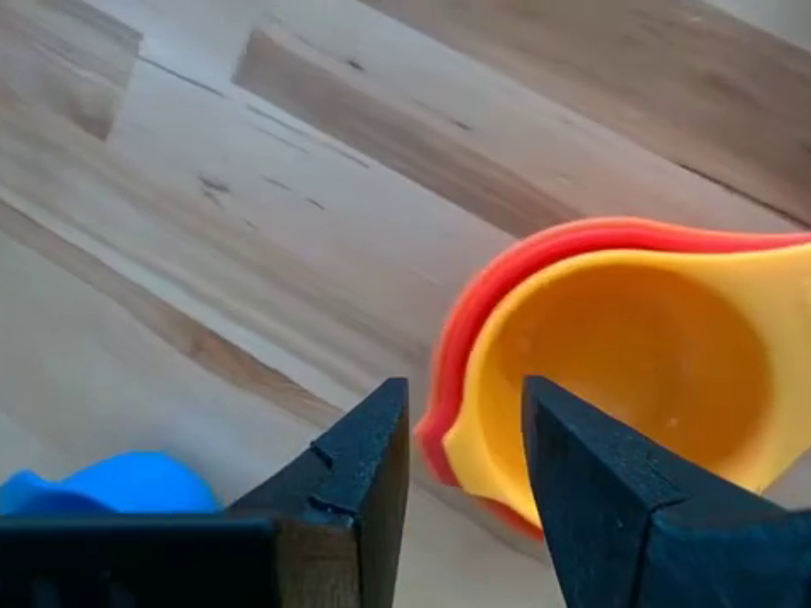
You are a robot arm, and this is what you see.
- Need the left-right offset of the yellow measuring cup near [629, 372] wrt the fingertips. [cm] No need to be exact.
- It's 5 centimetres to the right.
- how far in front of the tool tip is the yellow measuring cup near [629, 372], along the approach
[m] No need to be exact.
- About 0.04 metres along the axis.
